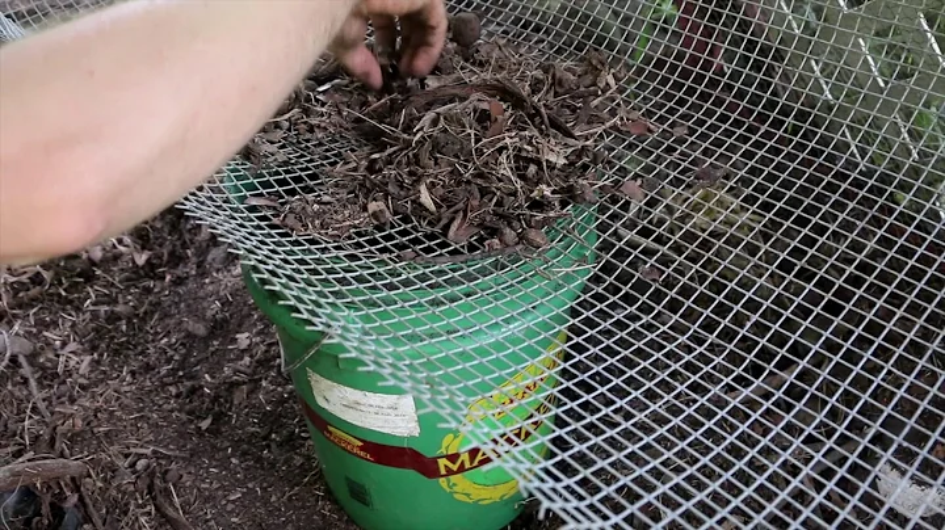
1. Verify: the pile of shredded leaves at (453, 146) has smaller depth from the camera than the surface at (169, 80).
no
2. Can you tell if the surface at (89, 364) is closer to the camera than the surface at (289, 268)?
no
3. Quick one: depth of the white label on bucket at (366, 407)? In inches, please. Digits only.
42.3
